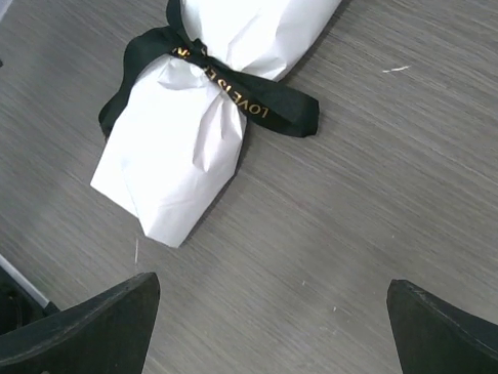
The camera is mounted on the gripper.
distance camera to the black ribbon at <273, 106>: 33 cm
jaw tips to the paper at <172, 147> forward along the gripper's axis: 18 cm
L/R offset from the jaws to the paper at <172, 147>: left: 8 cm
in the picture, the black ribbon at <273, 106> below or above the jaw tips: above
